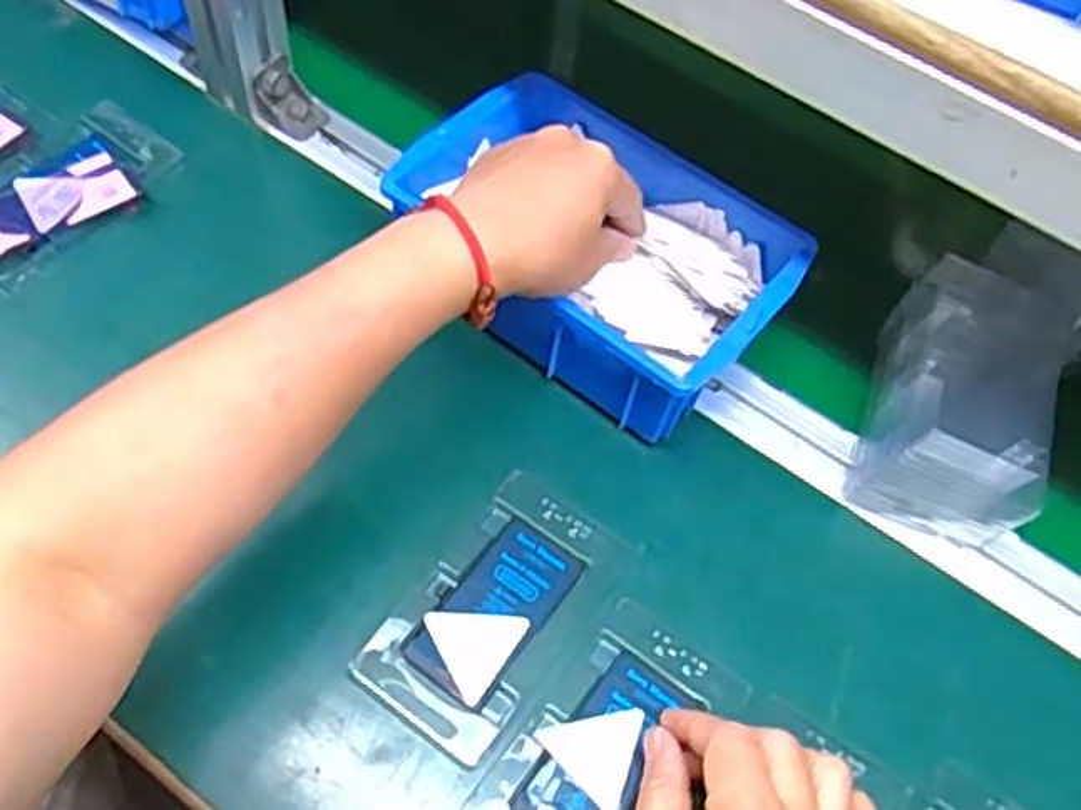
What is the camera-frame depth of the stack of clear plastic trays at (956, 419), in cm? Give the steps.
Edges: (995, 270), (932, 534)
True span across the view ≈ 14.0 cm
Apparent span = √((995 − 932)² + (534 − 270)²) = 271 px
Focal length ≈ 990 px
Distance from the camera = focal length × true span / apparent span = 990 × 14.0 / 271 = 51.1 cm
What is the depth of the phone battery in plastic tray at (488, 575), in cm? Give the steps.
Edges: (570, 506), (407, 726)
True span across the view ≈ 12.8 cm
Apparent span = √((570 − 407)² + (726 − 506)²) = 274 px
Distance from the camera = focal length × true span / apparent span = 990 × 12.8 / 274 = 46.2 cm
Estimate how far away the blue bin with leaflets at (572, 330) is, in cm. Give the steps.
Edges: (426, 132), (746, 350)
True span across the view ≈ 21.3 cm
Apparent span = √((746 − 426)² + (350 − 132)²) = 387 px
Distance from the camera = focal length × true span / apparent span = 990 × 21.3 / 387 = 54.5 cm
